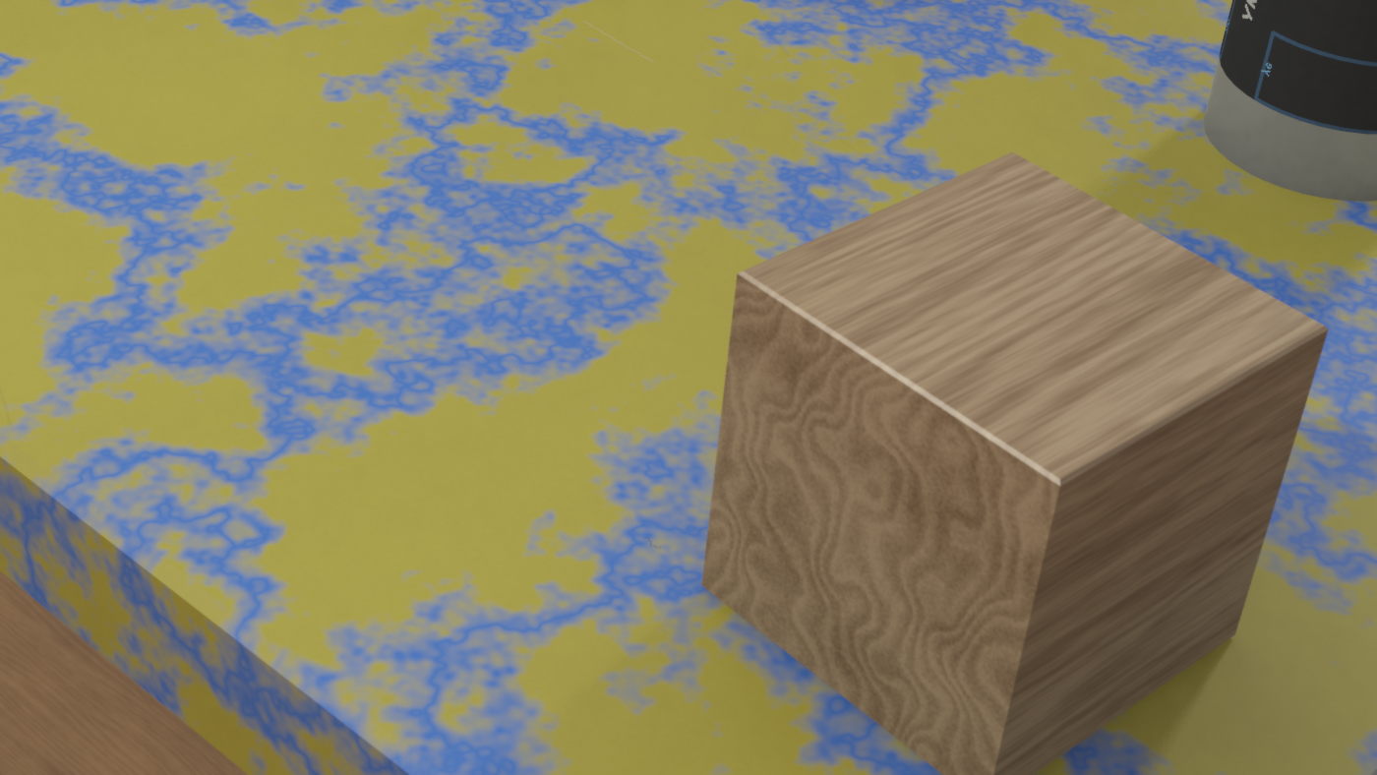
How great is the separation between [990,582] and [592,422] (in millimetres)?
97

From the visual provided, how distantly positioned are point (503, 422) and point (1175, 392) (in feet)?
0.39

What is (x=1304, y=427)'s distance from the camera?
0.37 m

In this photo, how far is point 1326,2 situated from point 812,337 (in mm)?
176

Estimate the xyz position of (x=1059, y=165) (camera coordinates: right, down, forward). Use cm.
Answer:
(7.3, -4.4, 43.7)

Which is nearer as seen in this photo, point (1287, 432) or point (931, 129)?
point (1287, 432)

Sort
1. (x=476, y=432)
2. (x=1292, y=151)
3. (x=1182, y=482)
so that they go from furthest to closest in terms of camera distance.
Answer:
1. (x=1292, y=151)
2. (x=476, y=432)
3. (x=1182, y=482)

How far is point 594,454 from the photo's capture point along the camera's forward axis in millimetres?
351

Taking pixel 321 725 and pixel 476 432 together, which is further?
pixel 476 432

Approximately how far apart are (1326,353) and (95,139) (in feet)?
0.75

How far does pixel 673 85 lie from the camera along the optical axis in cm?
45.1

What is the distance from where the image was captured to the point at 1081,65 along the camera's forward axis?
473mm

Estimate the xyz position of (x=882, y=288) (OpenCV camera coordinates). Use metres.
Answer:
(0.026, -0.013, 0.294)

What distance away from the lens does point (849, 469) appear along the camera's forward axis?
0.29 meters

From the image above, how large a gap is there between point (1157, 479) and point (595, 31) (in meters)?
0.22

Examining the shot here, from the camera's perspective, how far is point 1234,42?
43.7cm

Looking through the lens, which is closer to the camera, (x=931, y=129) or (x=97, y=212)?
(x=97, y=212)

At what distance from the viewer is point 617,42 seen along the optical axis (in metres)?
0.46

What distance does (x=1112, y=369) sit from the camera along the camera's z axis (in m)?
0.28

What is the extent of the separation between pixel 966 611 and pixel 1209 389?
4.1 cm

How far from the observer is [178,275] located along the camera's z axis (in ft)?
1.25

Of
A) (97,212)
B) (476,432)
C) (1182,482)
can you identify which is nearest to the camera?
(1182,482)

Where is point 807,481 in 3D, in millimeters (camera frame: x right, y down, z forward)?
(16, 13, 299)
